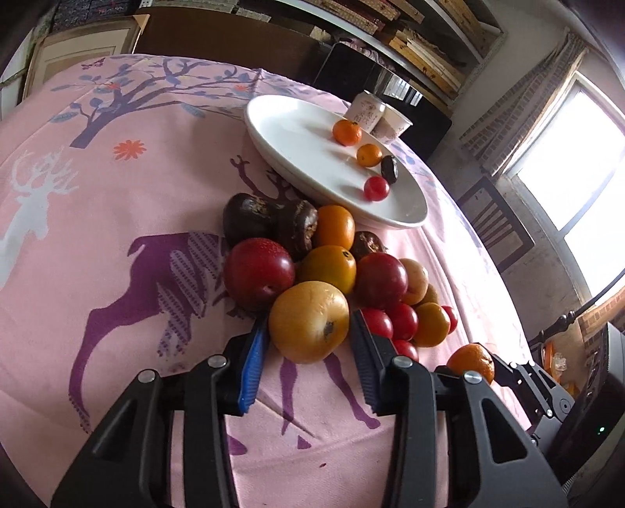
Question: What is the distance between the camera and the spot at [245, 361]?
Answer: Close to 7.7 cm.

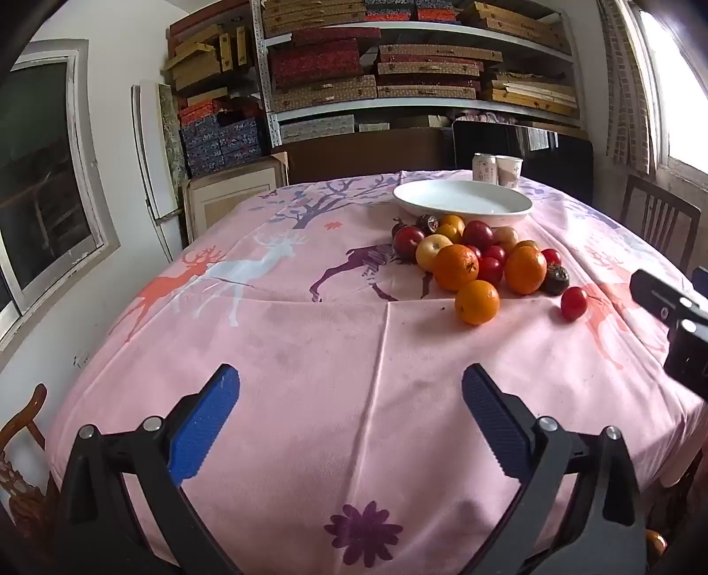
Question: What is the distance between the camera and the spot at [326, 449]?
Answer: Close to 13.3 cm.

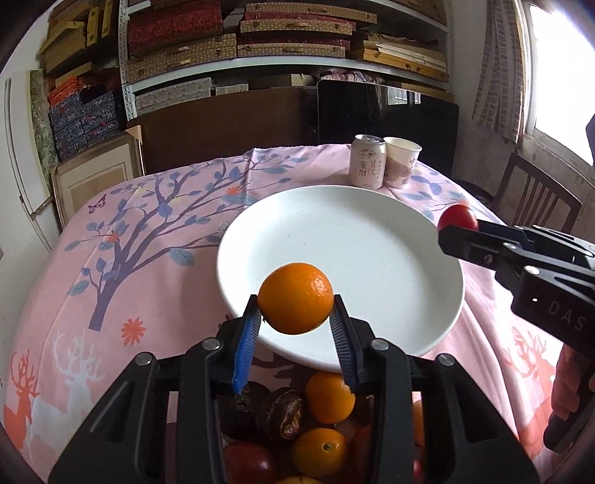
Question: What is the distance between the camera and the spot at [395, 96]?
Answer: Close to 91.1 cm.

